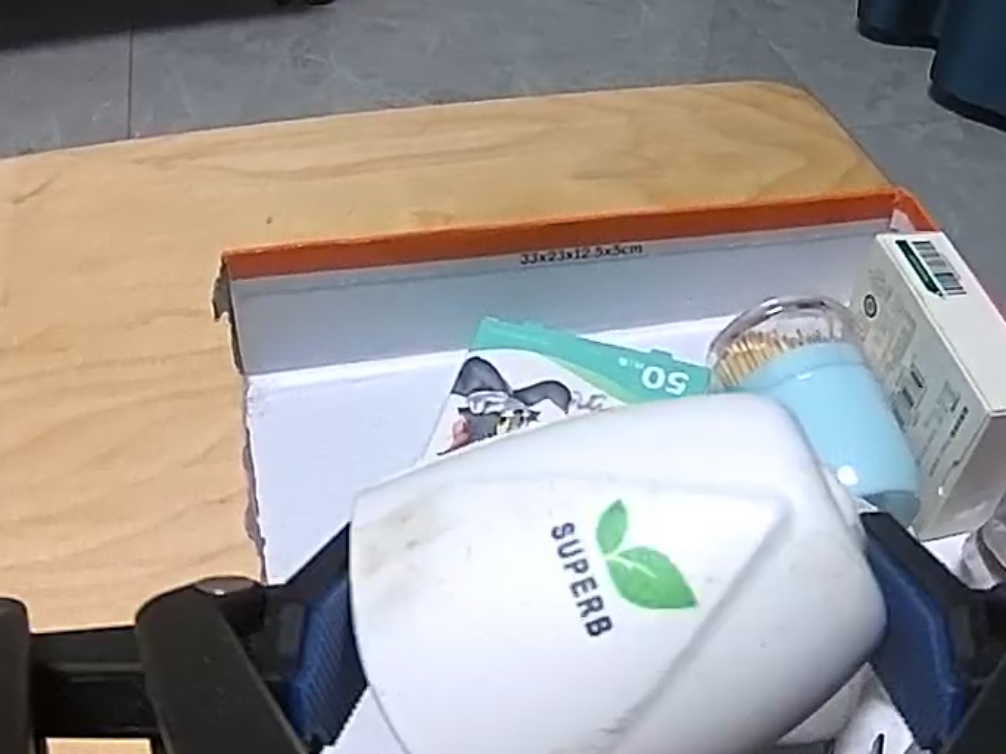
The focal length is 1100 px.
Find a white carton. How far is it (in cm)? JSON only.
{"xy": [946, 361], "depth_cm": 29.3}
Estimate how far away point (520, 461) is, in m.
0.127
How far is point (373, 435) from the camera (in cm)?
31.4
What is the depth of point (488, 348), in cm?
30.7
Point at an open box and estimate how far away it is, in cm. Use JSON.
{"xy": [547, 261], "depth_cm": 33.5}
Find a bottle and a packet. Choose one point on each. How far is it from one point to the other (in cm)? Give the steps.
Bottle: pixel (617, 605), depth ≈ 11.4 cm
Packet: pixel (576, 373), depth ≈ 30.1 cm
Offset in the image plane ≈ 1.7 cm
Depth offset = 30.1 - 11.4 = 18.7 cm
Total distance = sqrt(offset in the image plane^2 + depth offset^2) = sqrt(1.7^2 + 18.7^2) = 18.8 cm
